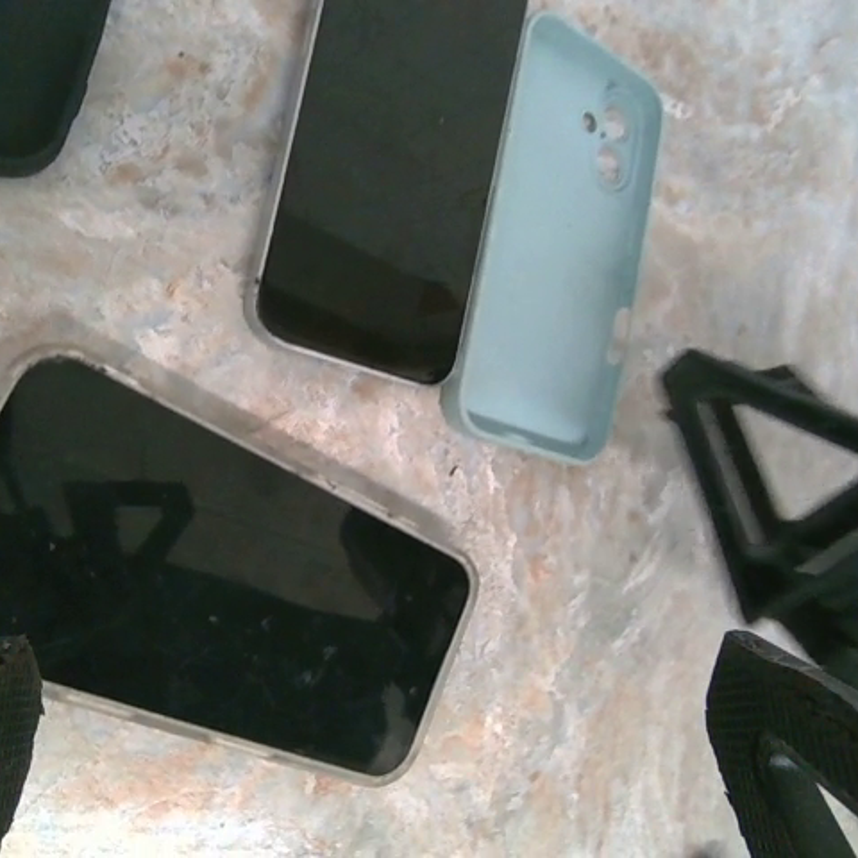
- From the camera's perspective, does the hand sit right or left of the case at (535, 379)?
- left
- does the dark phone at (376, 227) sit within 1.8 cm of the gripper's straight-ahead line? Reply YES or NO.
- NO
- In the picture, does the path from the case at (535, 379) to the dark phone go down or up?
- up
